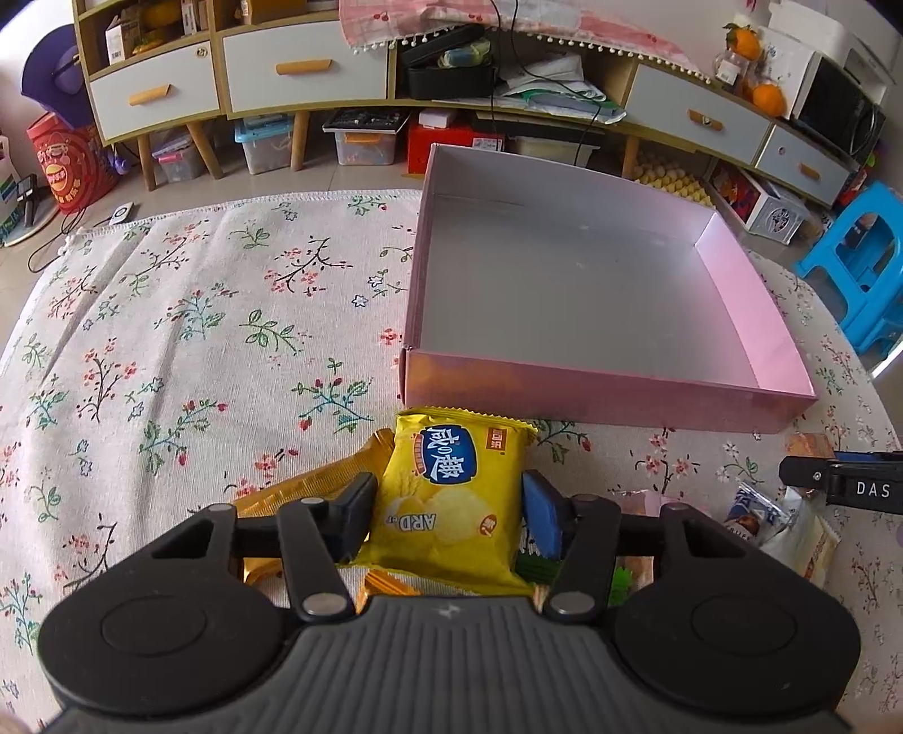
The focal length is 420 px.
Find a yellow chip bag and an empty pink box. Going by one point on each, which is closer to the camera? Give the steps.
Yellow chip bag: pixel (452, 486), depth ≈ 13.4 cm
Empty pink box: pixel (608, 388), depth ≈ 18.1 cm
Comparison: 13.4 < 18.1
Closer to the camera: yellow chip bag
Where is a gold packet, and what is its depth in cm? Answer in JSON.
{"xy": [315, 486], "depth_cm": 16.3}
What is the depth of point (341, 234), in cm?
27.0
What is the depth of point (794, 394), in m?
0.182
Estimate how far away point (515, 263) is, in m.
0.273
